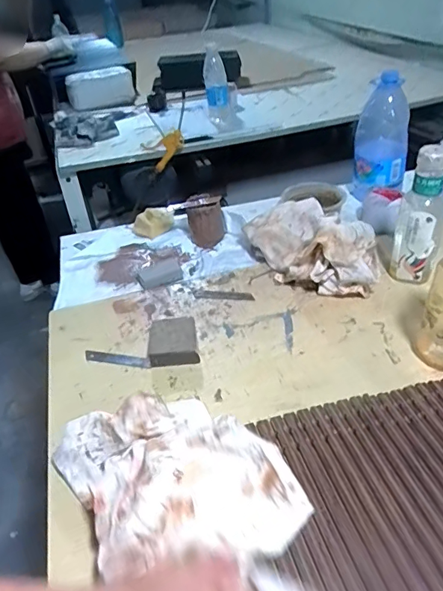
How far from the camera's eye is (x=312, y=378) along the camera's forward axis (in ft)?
1.95

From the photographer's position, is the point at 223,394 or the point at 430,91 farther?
the point at 430,91

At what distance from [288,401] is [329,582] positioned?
0.741ft

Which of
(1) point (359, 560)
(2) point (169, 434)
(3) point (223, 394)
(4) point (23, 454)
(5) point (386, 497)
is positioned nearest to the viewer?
(1) point (359, 560)

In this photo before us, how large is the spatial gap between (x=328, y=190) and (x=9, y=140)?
54.74 inches

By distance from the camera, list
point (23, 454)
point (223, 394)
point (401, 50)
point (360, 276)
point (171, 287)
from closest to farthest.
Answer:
point (223, 394), point (360, 276), point (171, 287), point (23, 454), point (401, 50)

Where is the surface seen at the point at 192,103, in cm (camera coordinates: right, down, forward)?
(-9.0, -60.4, 146.7)

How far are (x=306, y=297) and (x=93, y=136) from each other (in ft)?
3.08

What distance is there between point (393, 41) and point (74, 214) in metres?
1.40

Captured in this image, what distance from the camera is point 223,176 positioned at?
1.72 meters

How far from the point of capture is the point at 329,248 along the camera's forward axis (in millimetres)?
677

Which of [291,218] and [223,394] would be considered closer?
[223,394]

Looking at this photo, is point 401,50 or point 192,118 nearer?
point 192,118

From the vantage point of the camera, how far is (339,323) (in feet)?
2.20

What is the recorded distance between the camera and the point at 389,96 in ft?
2.86

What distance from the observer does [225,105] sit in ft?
4.32

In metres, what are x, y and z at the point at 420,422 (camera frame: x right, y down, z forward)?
(0.205, 0.130, 0.479)

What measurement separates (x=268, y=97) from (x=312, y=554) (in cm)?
153.5

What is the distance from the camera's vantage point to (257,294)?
29.17 inches

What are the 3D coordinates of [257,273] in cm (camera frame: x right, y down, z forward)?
(6.0, -3.7, 78.5)

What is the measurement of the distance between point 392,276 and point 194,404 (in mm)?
401

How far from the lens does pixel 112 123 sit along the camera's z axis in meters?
1.40

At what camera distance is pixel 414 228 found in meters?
0.67
